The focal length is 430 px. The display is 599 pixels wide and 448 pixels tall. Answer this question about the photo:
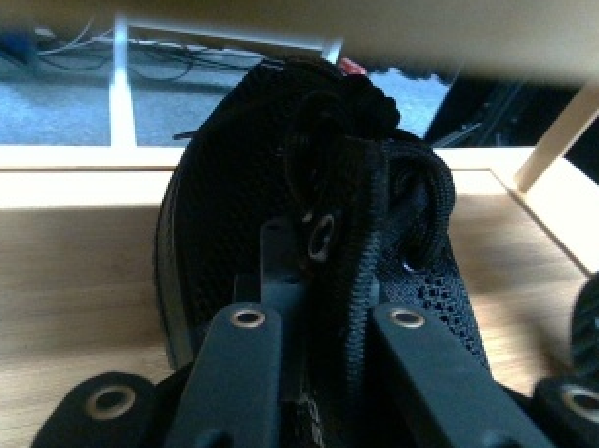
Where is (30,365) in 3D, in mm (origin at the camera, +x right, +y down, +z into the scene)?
(-114, 60, 168)

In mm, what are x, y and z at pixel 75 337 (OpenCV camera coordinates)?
(-101, 52, 182)

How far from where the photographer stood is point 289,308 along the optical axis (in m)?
0.084

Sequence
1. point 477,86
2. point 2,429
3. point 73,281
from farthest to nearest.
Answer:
point 477,86 > point 73,281 > point 2,429

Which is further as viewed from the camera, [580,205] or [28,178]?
[580,205]

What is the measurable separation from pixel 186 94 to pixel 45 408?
160.9 centimetres

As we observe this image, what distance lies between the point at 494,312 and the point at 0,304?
0.273m

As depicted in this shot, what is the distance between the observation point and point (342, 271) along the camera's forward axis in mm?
82

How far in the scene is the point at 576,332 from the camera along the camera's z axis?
0.230 metres

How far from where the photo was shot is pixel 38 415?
15.6cm

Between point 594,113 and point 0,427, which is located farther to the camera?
point 594,113

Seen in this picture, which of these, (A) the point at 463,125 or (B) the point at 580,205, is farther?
(A) the point at 463,125

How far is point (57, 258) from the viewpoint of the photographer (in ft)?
0.677

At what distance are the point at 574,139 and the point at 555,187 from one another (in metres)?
0.072

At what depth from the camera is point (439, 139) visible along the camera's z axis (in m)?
1.380

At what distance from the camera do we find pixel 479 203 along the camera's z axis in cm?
35.4

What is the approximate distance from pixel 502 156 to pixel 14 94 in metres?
1.522

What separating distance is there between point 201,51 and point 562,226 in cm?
185.8

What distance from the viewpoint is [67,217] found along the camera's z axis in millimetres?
226

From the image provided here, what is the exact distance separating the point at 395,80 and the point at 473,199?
6.677 feet

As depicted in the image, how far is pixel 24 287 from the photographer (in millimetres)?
190

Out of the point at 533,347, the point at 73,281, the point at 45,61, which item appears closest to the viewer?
the point at 73,281

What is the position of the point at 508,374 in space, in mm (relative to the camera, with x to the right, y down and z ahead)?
(113, 83, 241)
